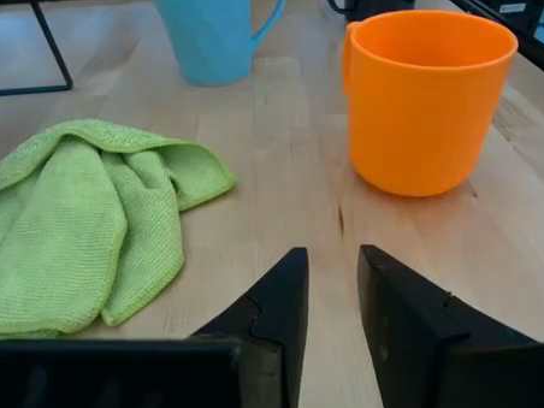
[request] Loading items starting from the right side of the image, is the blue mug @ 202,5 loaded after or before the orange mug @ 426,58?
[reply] After.
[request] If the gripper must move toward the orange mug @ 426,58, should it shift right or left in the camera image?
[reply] Right.
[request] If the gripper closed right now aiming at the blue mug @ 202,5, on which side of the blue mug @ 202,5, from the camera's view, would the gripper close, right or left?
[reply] Right.
